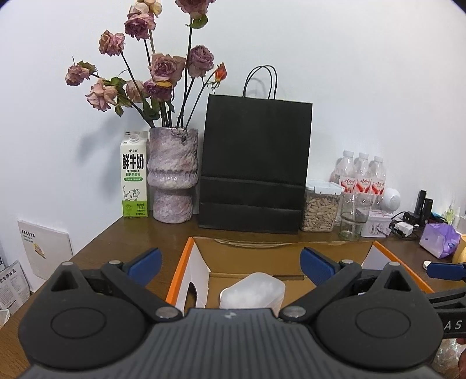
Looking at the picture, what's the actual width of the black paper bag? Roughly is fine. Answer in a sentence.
The real width of the black paper bag is roughly 10 inches.
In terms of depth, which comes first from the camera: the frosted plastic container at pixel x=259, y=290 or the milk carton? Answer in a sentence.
Comparing the frosted plastic container at pixel x=259, y=290 with the milk carton, the nearer to the camera is the frosted plastic container.
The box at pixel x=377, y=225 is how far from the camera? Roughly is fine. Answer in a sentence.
In camera coordinates, the box at pixel x=377, y=225 has a depth of 20 inches.
